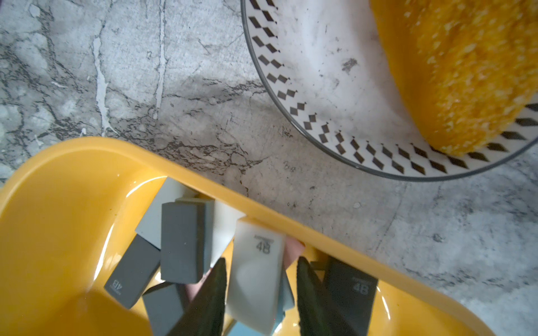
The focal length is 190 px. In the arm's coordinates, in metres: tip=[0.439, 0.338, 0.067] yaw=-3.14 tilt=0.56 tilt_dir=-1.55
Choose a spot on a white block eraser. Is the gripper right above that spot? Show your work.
White block eraser: pixel (256, 285)
Going straight down, the gripper lands at: (263, 270)
Error right in the picture ≈ -0.004 m
Error up in the picture ≈ -0.007 m
Picture right, in the arm's axes = (cos(yaw), sin(yaw)) = (cos(-3.14), sin(-3.14)) = (-1.000, -0.002)
Picture up, in the arm's axes = (-sin(yaw), cos(yaw)) = (0.002, -1.000)
Move = error right · picture right + error up · picture up = -0.004 · (-1.000, -0.002) + (-0.007) · (0.002, -1.000) = (0.004, 0.007) m
Goal = tip + move = (0.439, 0.338) + (0.004, 0.007) = (0.443, 0.345) m
Length of the move = √(0.004² + 0.007²) = 0.008 m
Lined up (within 0.02 m)? 0.008 < 0.02, so yes
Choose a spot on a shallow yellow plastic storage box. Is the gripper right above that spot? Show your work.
Shallow yellow plastic storage box: pixel (57, 209)
Going straight down, the gripper lands at: (263, 270)
Error right in the picture ≈ -0.117 m
Error up in the picture ≈ 0.026 m
Picture right, in the arm's axes = (cos(yaw), sin(yaw)) = (cos(-3.14), sin(-3.14)) = (-1.000, -0.002)
Picture up, in the arm's axes = (-sin(yaw), cos(yaw)) = (0.002, -1.000)
Move = error right · picture right + error up · picture up = -0.117 · (-1.000, -0.002) + 0.026 · (0.002, -1.000) = (0.117, -0.026) m
Goal = tip + move = (0.439, 0.338) + (0.117, -0.026) = (0.556, 0.312) m
Length of the move = √(0.117² + (-0.026)²) = 0.120 m
Lined up (within 0.02 m)? 0.120 ≥ 0.02, so no
